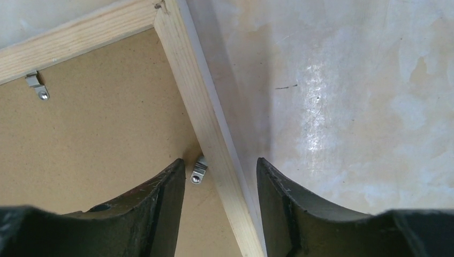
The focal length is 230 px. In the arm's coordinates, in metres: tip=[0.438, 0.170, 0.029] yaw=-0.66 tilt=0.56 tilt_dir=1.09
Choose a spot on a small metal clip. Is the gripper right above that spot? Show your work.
Small metal clip: pixel (201, 167)
Going straight down, the gripper lands at: (221, 162)
Error right in the image ≈ -0.014 m
Error up in the image ≈ -0.006 m
Image right, in the arm's axes = (cos(yaw), sin(yaw)) = (cos(-0.66), sin(-0.66)) = (0.790, -0.613)
Image up, in the arm's axes = (-sin(yaw), cos(yaw)) = (0.613, 0.790)
Move = error right · image right + error up · image up = -0.014 · (0.790, -0.613) + (-0.006) · (0.613, 0.790) = (-0.015, 0.004) m
Goal = tip + move = (0.438, 0.170) + (-0.015, 0.004) = (0.423, 0.174) m
Length of the move = √((-0.015)² + 0.004²) = 0.016 m
Lined up (within 0.02 m)? 0.016 < 0.02, so yes
